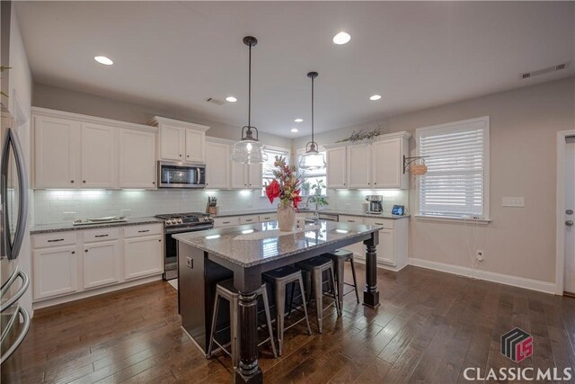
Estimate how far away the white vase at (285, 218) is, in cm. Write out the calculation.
Edge pixels: (288, 202), (288, 231)
True size ~ 32.0 cm
Apparent size = 231 - 202 = 29 px
Focal length ~ 250 px
Depth = focal length * true size / apparent size = 250 * 32.0 / 29 = 275.9 cm
